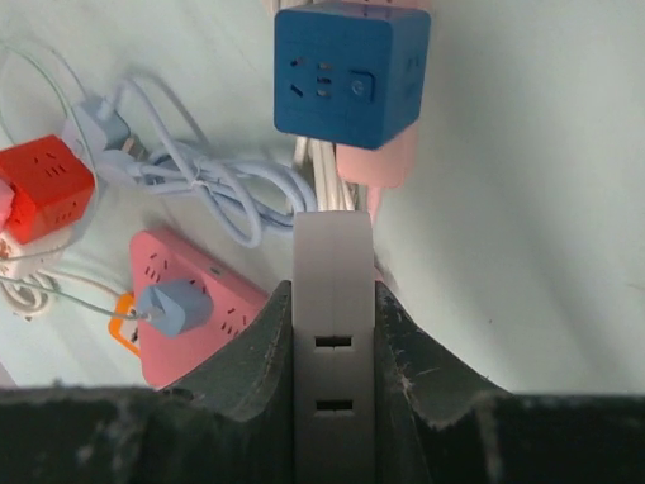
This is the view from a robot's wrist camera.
Measuring how far the plug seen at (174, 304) is from the blue cube socket, with the tape's end hooked on the plug, which way does the tape run across the photo: left or right?
Answer: right
If I tell a helper to swap the plug with the blue cube socket, in which direction would they carry the plug across the image, right or left?
Answer: right
If someone denied that the plug is farther from the camera than the blue cube socket, would they be wrong or right?
Answer: wrong
